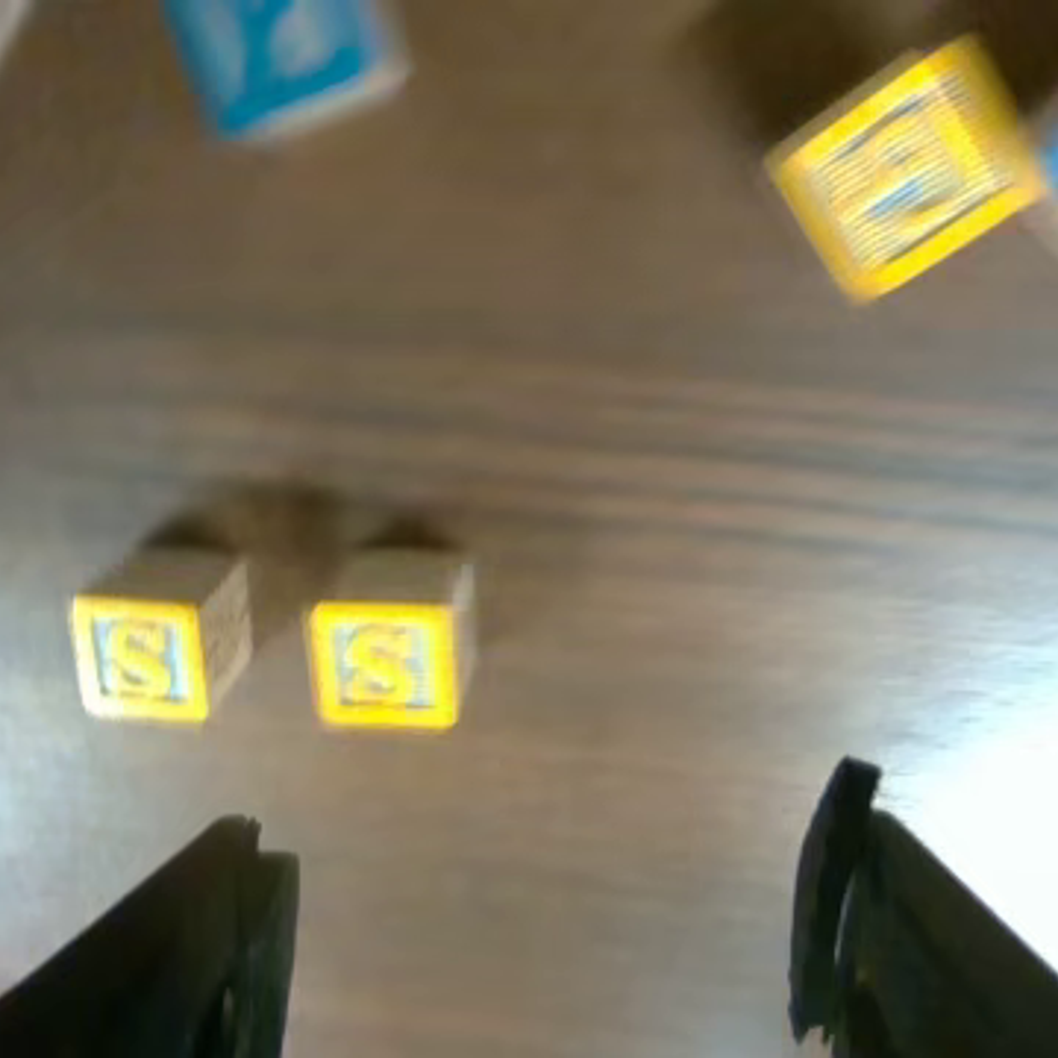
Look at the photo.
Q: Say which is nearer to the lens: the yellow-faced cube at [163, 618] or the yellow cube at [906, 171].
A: The yellow cube sits closer.
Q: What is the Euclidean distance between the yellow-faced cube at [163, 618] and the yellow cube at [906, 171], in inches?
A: Around 6.8 in, point to point.
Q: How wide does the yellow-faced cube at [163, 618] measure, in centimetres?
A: 4.2 cm
